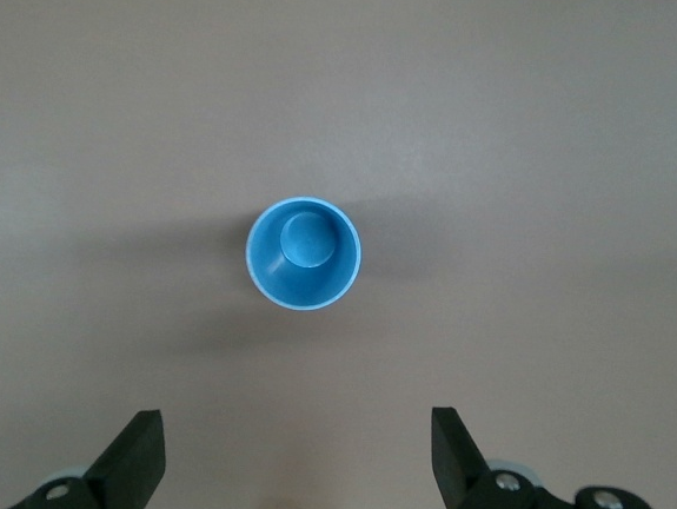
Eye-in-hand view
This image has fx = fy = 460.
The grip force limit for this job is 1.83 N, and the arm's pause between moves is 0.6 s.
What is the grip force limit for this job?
The grip force limit is 1.83 N.
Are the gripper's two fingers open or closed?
open, spread apart
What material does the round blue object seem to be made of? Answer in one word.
plastic
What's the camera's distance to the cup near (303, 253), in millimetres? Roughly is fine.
440 millimeters
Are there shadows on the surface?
Yes, soft shadows fall on the surface.
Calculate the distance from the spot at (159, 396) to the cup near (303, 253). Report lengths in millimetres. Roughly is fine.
207 millimeters
